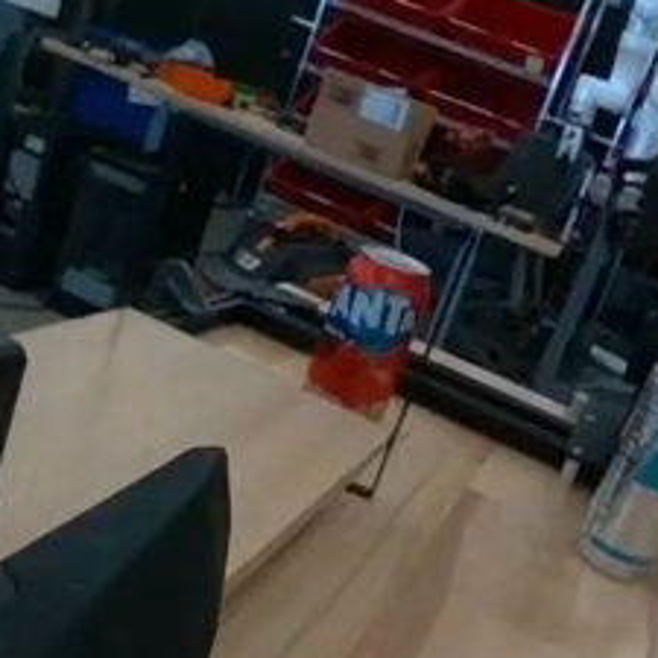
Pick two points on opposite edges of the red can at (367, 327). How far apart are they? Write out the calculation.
Physical size ≈ 6.5 cm
Edges: (327, 311), (411, 345)
Apparent size = √((411 − 327)² + (345 − 311)²) = 91 px
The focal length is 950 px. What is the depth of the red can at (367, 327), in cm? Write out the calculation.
Depth = focal length × physical size ÷ apparent size = 950 × 6.5 ÷ 91 = 67.9 cm
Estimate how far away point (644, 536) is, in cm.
60.4
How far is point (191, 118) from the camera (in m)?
3.271
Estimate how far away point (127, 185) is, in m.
2.996
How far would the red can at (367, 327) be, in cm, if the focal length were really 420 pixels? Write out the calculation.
Depth = focal length × physical size ÷ apparent size = 420 × 6.5 ÷ 91 = 30.0 cm
